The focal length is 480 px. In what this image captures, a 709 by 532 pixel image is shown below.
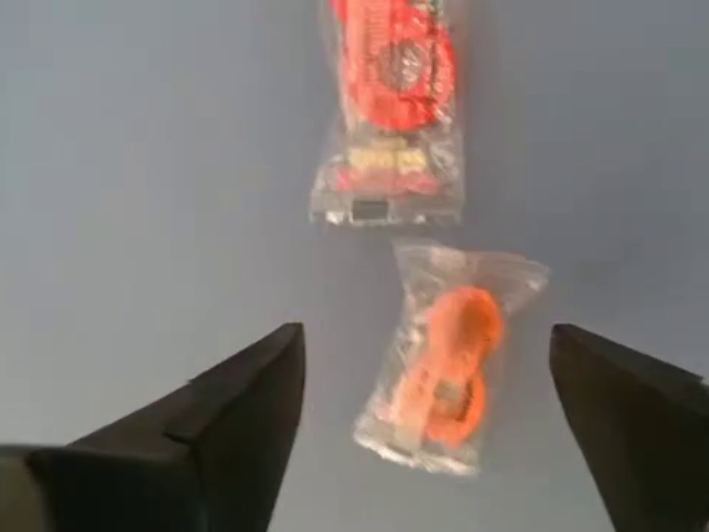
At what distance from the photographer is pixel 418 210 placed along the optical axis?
117 millimetres

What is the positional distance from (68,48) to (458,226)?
0.117m

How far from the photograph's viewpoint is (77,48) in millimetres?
136

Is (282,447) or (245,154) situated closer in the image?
(282,447)

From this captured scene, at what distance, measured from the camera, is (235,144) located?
0.129m

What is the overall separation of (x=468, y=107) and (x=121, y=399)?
0.483 feet

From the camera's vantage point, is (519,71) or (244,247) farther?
(244,247)

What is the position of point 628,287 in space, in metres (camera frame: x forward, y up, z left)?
(0.108, -0.005, -0.065)

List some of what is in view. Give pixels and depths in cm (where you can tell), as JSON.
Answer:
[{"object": "small orange clear-wrapped candy", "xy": [446, 364]}, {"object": "red packet", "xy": [387, 89], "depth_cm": 10.4}]

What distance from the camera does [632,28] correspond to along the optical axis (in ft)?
0.309

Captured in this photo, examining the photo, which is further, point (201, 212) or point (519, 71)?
point (201, 212)

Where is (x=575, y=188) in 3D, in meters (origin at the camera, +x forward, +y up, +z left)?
(0.106, 0.018, -0.051)

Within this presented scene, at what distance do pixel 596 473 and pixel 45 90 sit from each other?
0.171m

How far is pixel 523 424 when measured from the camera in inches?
4.98

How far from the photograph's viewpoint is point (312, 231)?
0.129 metres

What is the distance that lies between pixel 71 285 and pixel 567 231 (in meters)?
0.152

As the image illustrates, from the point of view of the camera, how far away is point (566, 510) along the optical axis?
0.130 meters

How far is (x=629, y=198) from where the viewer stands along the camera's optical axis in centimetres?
10.3
